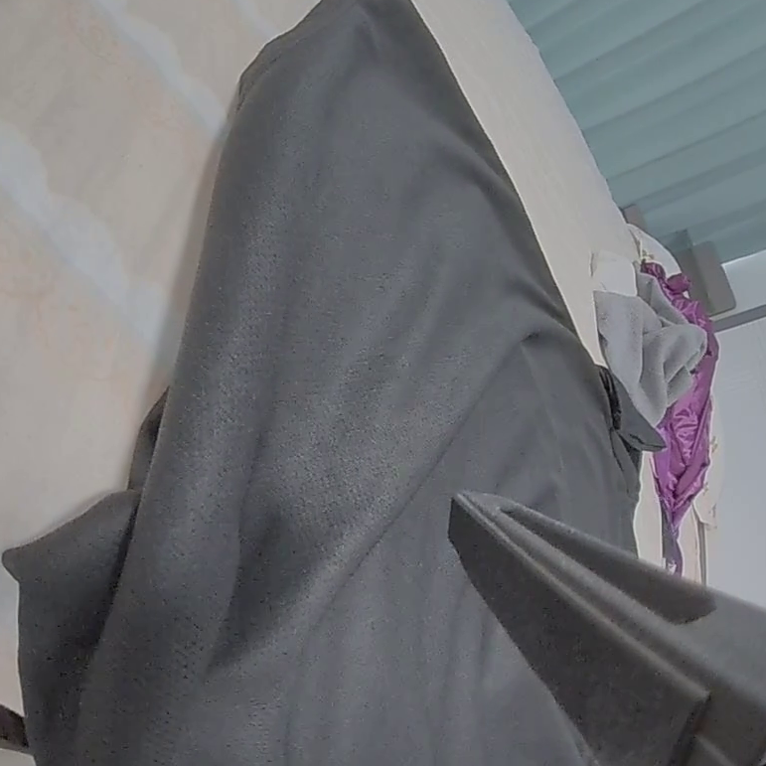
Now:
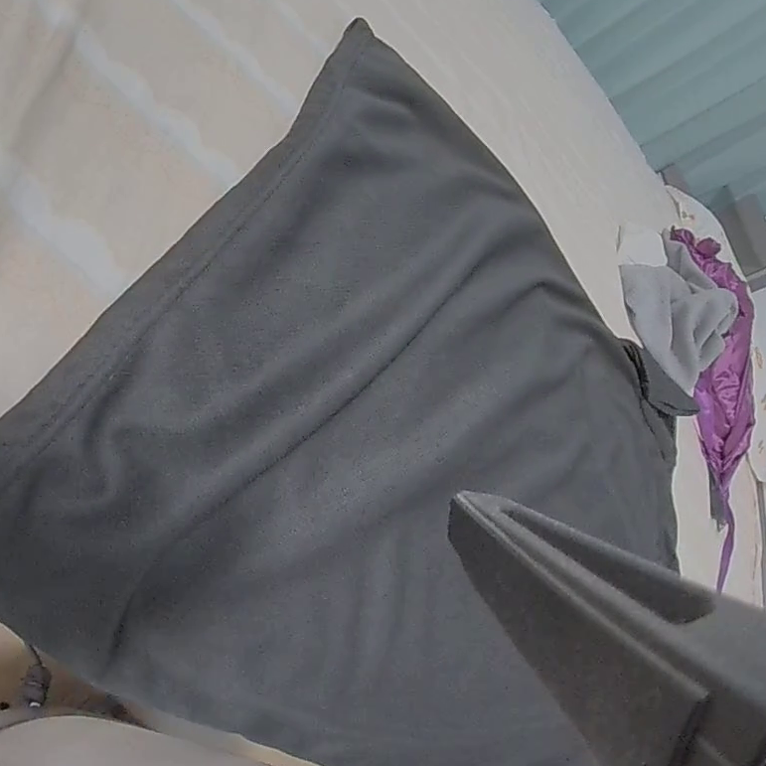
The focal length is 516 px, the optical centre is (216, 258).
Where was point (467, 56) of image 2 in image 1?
[461, 54]
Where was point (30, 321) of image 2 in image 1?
out of view
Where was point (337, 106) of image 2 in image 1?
[336, 63]
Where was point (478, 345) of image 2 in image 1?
[471, 352]
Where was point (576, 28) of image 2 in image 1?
[554, 59]
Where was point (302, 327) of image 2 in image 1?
[286, 304]
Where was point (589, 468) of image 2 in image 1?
[567, 499]
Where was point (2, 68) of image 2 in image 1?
out of view
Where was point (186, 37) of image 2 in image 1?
out of view
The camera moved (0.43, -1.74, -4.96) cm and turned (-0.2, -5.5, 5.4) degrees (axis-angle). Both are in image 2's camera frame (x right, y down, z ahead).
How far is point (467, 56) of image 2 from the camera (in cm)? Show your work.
Match in image 1: (461, 54)
Lens distortion: too large to triangulate
Estimated depth ≈ 49.6 cm
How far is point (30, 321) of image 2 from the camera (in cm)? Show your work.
Match in image 1: out of view, so can't triangulate
Estimated depth ≈ 16.2 cm
